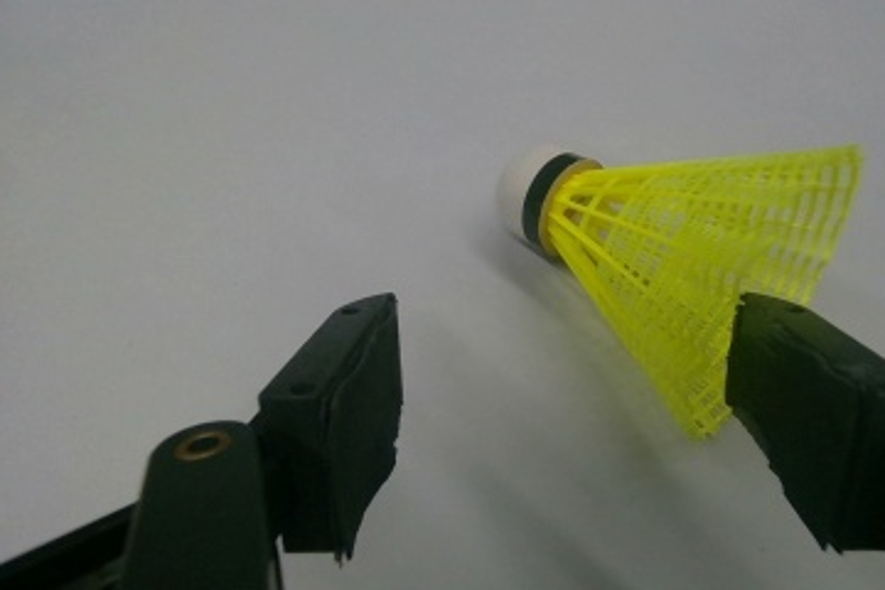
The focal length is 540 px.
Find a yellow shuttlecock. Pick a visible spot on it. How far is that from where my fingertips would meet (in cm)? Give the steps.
Where the fingertips would meet: pixel (560, 326), depth ~ 11.2 cm
Yellow shuttlecock: pixel (635, 249), depth ~ 11.2 cm
Ahead = object depth - fingertip depth = 11.2 - 11.2 = 0.0 cm
Right of the fingertips ~ 1.6 cm
Down from the fingertips ~ -1.6 cm
Total distance = sqrt(ahead**2 + right**2 + down**2) = sqrt(0.0**2 + 1.6**2 + (-1.6)**2) = 2.3 cm
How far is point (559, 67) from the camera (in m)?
0.20
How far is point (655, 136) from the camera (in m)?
0.18
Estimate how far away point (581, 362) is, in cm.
13.4
